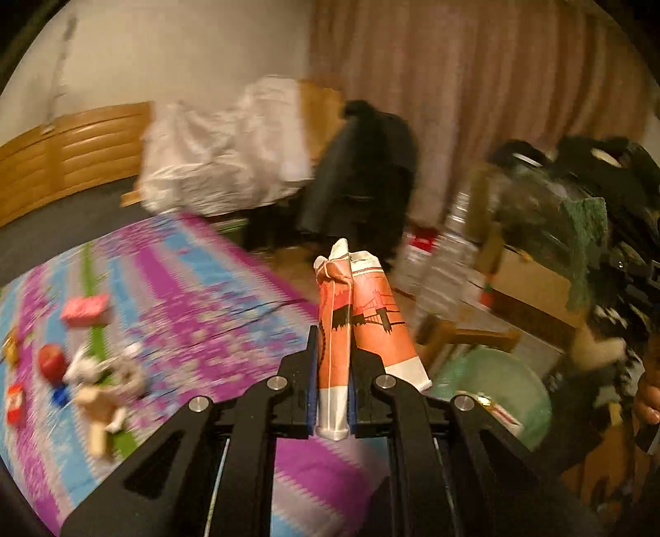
Tell me how far it is between the pale green bin @ x=495, y=388 and the spot at x=475, y=106. Use cm. Write "skip" for anything that's not in the picture.

140.2

The cardboard box @ x=532, y=289 is how far from the camera in cm? Write "skip" for anything that's not in the picture.

59.5

The spot at x=352, y=119 is how far from the camera in cm?

103.0

Let me know the depth of the spot at x=436, y=346. Use cm.

50.5

